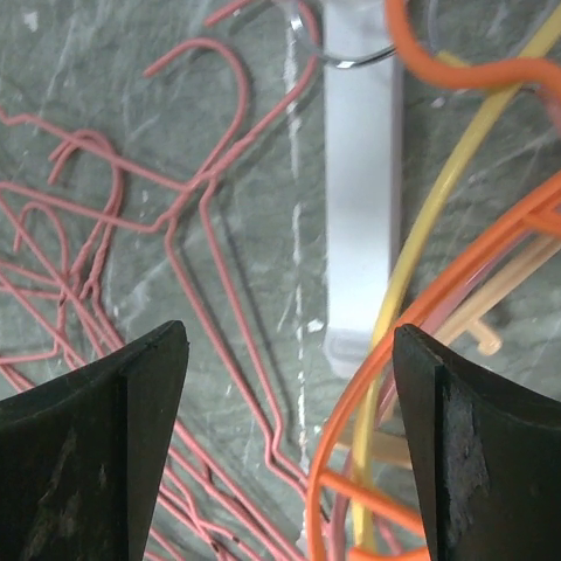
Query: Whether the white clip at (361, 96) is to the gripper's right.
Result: yes
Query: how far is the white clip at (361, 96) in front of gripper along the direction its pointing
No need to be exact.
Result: 0.09 metres
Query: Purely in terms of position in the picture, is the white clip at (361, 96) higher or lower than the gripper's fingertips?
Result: higher
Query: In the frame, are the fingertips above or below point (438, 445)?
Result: above
